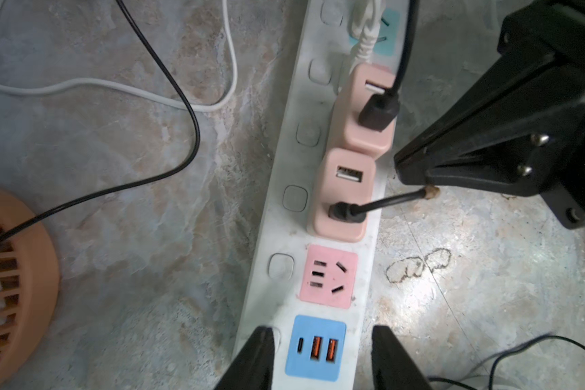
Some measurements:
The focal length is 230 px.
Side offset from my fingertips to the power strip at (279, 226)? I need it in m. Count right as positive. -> -0.027
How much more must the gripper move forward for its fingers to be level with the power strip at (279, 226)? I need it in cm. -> 6.1
